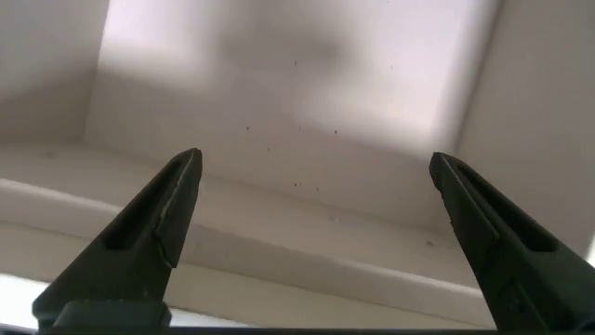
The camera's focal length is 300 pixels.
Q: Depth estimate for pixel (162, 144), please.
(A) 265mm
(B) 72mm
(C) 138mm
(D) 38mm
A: A
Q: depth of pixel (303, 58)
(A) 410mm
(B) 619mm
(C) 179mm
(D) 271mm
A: D
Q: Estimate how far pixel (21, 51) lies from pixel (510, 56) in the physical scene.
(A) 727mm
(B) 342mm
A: B
